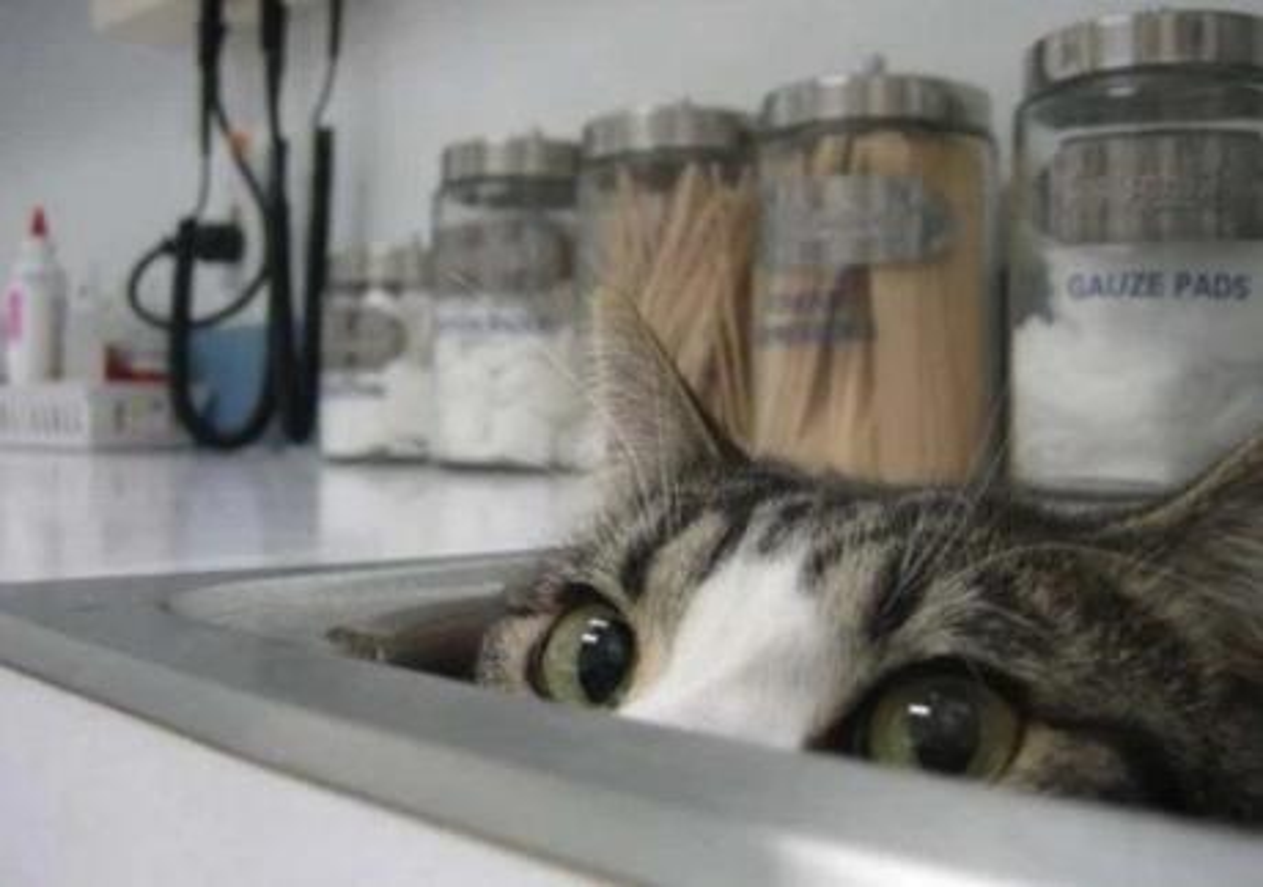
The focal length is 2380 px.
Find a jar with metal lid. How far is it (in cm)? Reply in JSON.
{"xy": [877, 275], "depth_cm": 101.8}
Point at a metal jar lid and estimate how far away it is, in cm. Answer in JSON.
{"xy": [877, 100], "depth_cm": 102.6}
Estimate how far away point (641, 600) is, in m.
0.741
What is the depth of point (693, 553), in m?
0.744
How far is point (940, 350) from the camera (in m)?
1.023
